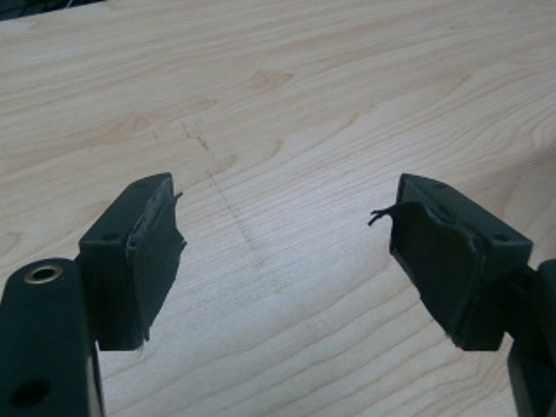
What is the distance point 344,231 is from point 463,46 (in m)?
0.238

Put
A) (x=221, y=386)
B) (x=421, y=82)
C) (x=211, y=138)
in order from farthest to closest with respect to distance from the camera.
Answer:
(x=421, y=82)
(x=211, y=138)
(x=221, y=386)

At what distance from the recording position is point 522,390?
0.219 feet

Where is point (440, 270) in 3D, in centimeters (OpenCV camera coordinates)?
(3.6, 1.4, 8.5)

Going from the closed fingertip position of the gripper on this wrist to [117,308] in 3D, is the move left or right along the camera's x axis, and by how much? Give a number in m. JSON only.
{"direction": "left", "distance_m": 0.036}

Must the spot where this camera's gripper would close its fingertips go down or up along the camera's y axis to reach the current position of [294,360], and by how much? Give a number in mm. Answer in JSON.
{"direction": "down", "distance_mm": 62}

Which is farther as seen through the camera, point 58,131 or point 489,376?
point 58,131

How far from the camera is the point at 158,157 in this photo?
241mm

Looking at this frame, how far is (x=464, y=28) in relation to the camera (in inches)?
14.22

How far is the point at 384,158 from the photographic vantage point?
0.253m

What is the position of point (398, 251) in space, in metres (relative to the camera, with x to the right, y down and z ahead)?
(0.032, 0.011, 0.103)

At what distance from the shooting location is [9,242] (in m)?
0.197

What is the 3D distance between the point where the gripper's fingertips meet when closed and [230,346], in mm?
87

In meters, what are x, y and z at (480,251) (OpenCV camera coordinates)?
(0.039, 0.008, 0.074)

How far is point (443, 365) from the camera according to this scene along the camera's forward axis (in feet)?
0.583

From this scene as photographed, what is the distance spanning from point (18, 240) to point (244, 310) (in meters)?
0.130

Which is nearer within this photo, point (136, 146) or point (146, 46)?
point (136, 146)

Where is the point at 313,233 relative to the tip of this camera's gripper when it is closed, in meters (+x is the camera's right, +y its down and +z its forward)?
(0.017, 0.007, 0.101)

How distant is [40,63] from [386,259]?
0.301m

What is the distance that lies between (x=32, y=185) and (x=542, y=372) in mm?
252

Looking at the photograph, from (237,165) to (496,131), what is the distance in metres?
0.188

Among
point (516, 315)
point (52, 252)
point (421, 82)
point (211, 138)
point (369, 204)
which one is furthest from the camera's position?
point (421, 82)

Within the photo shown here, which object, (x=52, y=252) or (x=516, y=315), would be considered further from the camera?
(x=52, y=252)

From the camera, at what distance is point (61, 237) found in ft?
0.660

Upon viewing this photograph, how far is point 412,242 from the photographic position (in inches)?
3.79

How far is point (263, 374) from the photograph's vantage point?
0.555 feet

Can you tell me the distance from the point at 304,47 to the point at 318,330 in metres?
0.244
